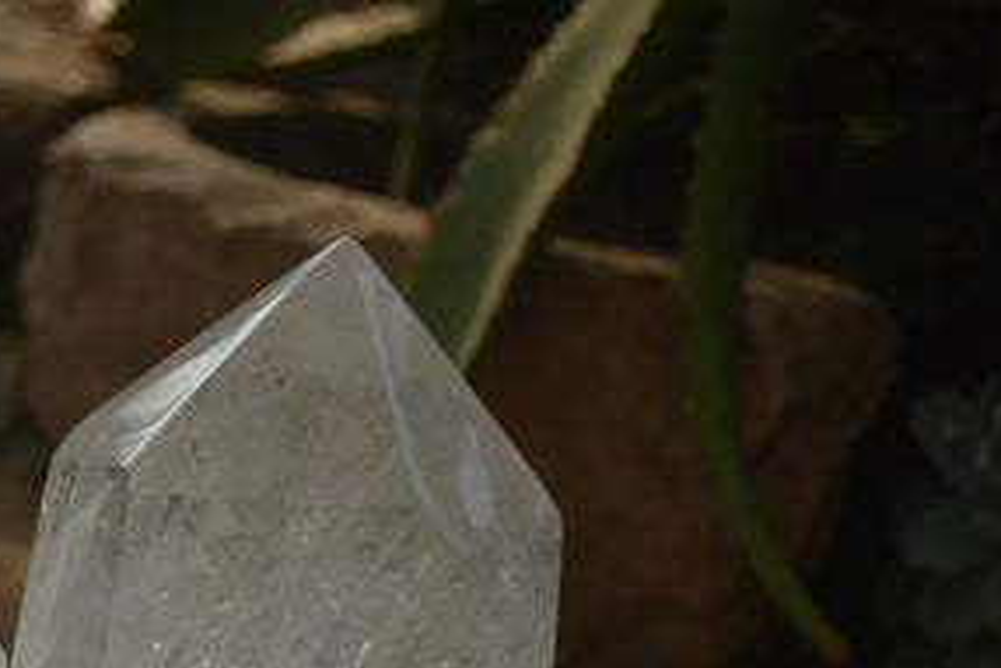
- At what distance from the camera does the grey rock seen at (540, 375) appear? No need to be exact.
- Roughly 0.58m from the viewpoint.
